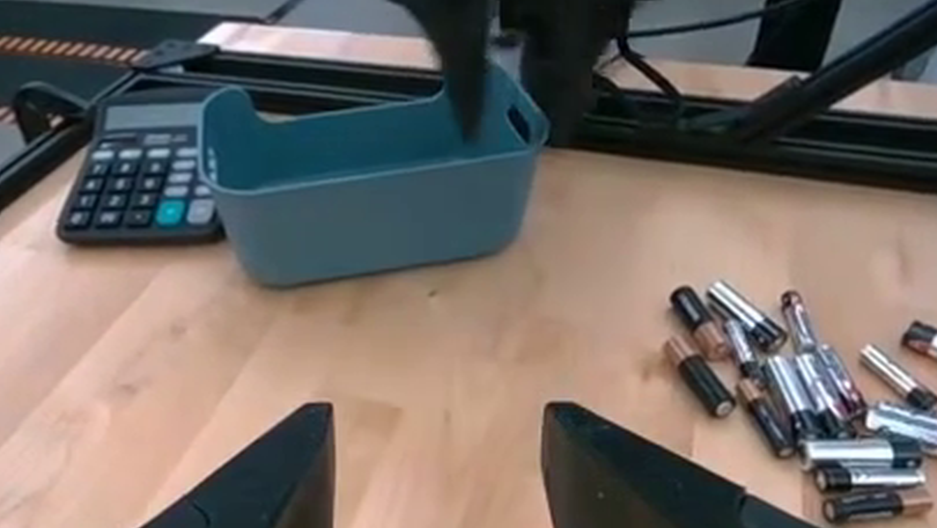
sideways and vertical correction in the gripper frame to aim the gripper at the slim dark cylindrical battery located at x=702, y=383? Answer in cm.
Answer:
You'd move 15.3 centimeters to the right and 10.6 centimeters down.
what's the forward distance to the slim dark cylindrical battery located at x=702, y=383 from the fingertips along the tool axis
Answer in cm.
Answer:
24.6 centimeters from the fingertips.
